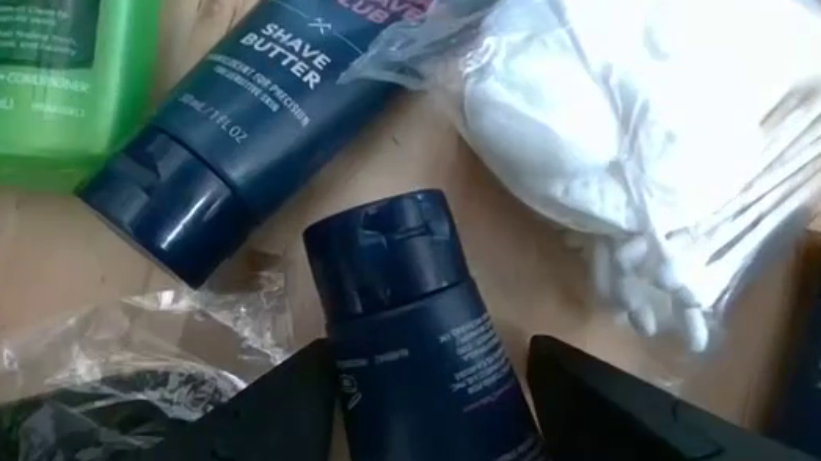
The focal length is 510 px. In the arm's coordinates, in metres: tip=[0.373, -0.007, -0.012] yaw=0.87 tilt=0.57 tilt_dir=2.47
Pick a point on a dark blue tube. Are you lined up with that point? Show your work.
Dark blue tube: pixel (440, 375)
Where the gripper would land: (442, 352)
Error right in the image ≈ -0.003 m
Error up in the image ≈ -0.005 m
Image right, in the arm's axes = (cos(yaw), sin(yaw)) = (cos(0.87), sin(0.87)) = (0.645, 0.764)
Image up, in the arm's axes = (-sin(yaw), cos(yaw)) = (-0.764, 0.645)
Move = error right * image right + error up * image up = -0.003 * (0.645, 0.764) + (-0.005) * (-0.764, 0.645) = (0.002, -0.006) m
New position = tip + move = (0.373, -0.007) + (0.002, -0.006) = (0.375, -0.013) m
Distance to move = sqrt(0.002^2 + (-0.006)^2) = 0.006 m
Lined up (within 0.02 m)? 0.006 < 0.02, so yes
